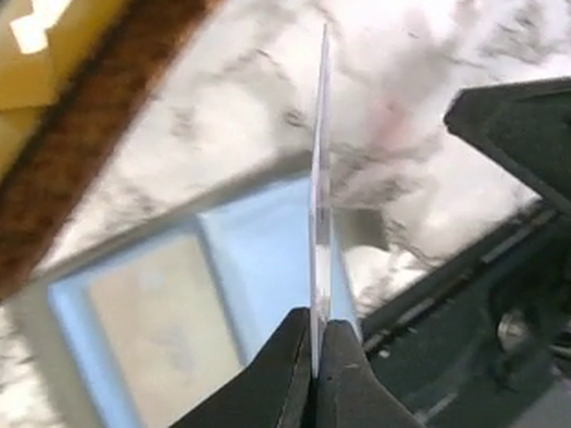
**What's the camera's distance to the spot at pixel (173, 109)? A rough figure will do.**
325 mm

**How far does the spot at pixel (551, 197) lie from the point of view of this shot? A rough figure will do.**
212 mm

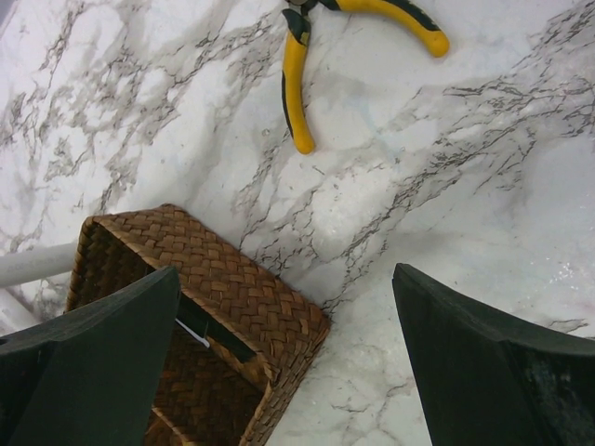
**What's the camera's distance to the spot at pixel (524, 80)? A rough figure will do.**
199 mm

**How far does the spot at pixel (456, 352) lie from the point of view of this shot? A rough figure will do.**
90 mm

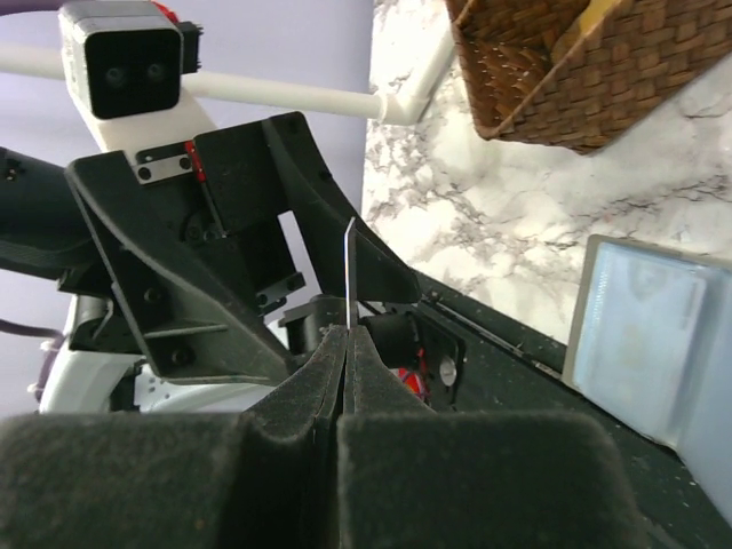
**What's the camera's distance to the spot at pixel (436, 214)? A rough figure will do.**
486 mm

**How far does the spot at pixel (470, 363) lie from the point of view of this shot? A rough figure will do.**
429 mm

